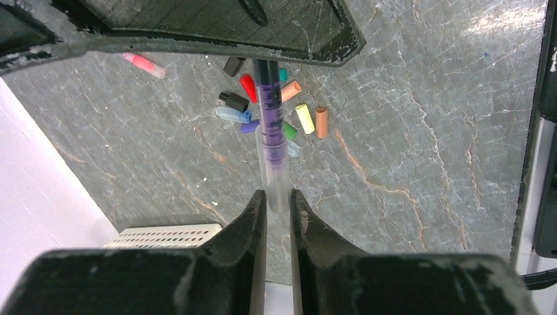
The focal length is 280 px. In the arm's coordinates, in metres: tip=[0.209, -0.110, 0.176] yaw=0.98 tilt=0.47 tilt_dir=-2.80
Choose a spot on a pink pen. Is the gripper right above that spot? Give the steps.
Pink pen: at (157, 69)
Spot straight below the gripper: (344, 87)
Offset right in the image ≈ -0.220 m
Offset up in the image ≈ -0.004 m
Image right, in the arm's axes = (cos(yaw), sin(yaw)) = (cos(0.98), sin(0.98)) = (0.557, 0.830)
Image up, in the arm's axes = (-sin(yaw), cos(yaw)) = (-0.830, 0.557)
Move = offset right × image right + offset up × image up = -0.220 × (0.557, 0.830) + (-0.004) × (-0.830, 0.557) = (-0.119, -0.185) m
Goal = tip + move = (0.209, -0.110) + (-0.119, -0.185) = (0.090, -0.295) m
Distance to move = √((-0.119)² + (-0.185)²) = 0.220 m
Lined up (within 0.02 m)? 0.220 ≥ 0.02, so no
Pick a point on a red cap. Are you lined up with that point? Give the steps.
Red cap: at (246, 81)
Spot straight below the gripper: (344, 87)
Offset right in the image ≈ -0.103 m
Offset up in the image ≈ -0.005 m, ignoring height (the point only appears above the landing spot because of the viewpoint)
Image right, in the arm's axes = (cos(yaw), sin(yaw)) = (cos(0.98), sin(0.98)) = (0.557, 0.830)
Image up, in the arm's axes = (-sin(yaw), cos(yaw)) = (-0.830, 0.557)
Move = offset right × image right + offset up × image up = -0.103 × (0.557, 0.830) + (-0.005) × (-0.830, 0.557) = (-0.053, -0.088) m
Goal = tip + move = (0.209, -0.110) + (-0.053, -0.088) = (0.156, -0.198) m
Distance to move = √((-0.053)² + (-0.088)²) = 0.103 m
Lined up (within 0.02 m)? 0.103 ≥ 0.02, so no
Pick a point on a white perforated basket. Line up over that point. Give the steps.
White perforated basket: at (184, 236)
Spot straight below the gripper: (344, 87)
Offset right in the image ≈ -0.224 m
Offset up in the image ≈ -0.274 m
Image right, in the arm's axes = (cos(yaw), sin(yaw)) = (cos(0.98), sin(0.98)) = (0.557, 0.830)
Image up, in the arm's axes = (-sin(yaw), cos(yaw)) = (-0.830, 0.557)
Move = offset right × image right + offset up × image up = -0.224 × (0.557, 0.830) + (-0.274) × (-0.830, 0.557) = (0.103, -0.339) m
Goal = tip + move = (0.209, -0.110) + (0.103, -0.339) = (0.312, -0.449) m
Distance to move = √(0.103² + (-0.339)²) = 0.354 m
Lined up before the move (within 0.02 m)? 0.354 ≥ 0.02, so no
